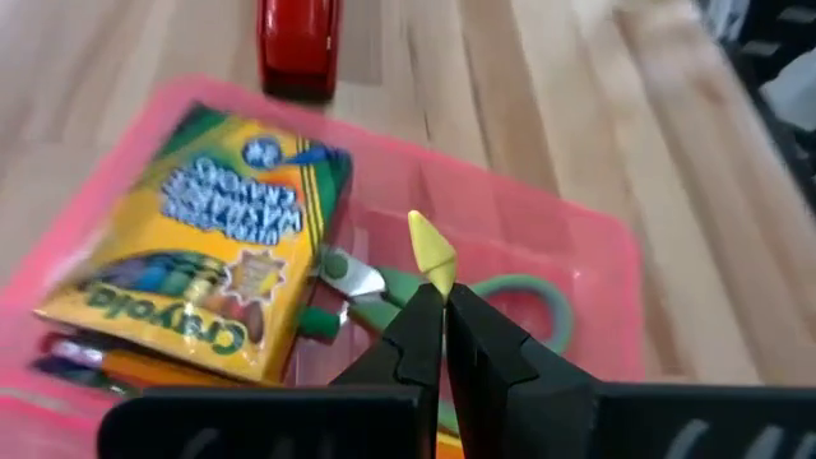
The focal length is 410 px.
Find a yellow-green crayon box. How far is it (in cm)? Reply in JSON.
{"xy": [211, 242], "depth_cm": 15.6}
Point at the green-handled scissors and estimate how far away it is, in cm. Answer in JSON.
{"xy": [529, 300], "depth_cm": 20.1}
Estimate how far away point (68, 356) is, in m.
0.139
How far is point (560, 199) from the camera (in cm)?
23.5
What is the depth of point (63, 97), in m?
0.200
